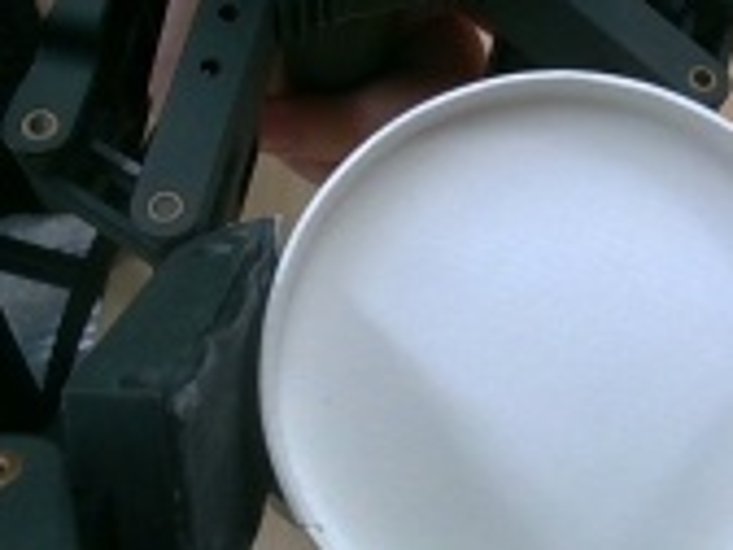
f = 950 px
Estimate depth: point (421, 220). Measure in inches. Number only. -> 3.3
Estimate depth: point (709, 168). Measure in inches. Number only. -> 3.2
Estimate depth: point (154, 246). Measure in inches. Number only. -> 5.4
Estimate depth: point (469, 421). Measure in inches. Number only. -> 3.2
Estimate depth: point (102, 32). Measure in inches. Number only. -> 5.7
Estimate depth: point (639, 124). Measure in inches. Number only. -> 3.2
